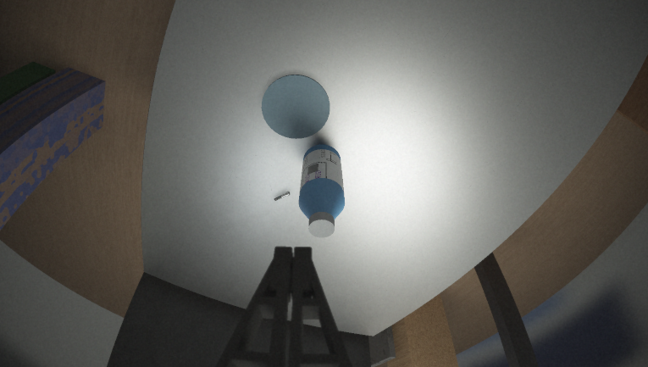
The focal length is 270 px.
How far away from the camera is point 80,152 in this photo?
1.412 meters

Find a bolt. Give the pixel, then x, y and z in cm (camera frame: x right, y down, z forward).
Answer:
(282,196), at (-7.1, 2.2, 45.8)

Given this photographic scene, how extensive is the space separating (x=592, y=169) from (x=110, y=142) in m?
3.708

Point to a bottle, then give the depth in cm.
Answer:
[321, 189], 32.2 cm

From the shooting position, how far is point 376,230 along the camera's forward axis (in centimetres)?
51.8

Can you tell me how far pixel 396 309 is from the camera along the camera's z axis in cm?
72.9

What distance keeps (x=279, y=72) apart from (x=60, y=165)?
2382 millimetres

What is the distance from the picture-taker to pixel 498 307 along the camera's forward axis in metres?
1.244

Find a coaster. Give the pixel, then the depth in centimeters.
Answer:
(296, 106), 36.4 centimeters

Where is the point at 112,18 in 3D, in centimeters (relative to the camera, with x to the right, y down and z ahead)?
(-111.8, -88.5, 93.6)

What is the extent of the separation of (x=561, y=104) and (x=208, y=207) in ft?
2.255

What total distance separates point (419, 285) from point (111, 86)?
178.3cm

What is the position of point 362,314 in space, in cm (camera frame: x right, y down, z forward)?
(11.4, 38.8, 73.8)

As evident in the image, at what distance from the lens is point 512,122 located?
0.373 m

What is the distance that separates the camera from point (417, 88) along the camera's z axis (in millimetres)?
350

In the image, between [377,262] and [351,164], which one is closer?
[351,164]

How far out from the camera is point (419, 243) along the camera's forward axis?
54.5 cm

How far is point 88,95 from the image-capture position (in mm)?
1029

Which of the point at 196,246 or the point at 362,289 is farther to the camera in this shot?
the point at 362,289

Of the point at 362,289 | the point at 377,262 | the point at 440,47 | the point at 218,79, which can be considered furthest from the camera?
the point at 362,289
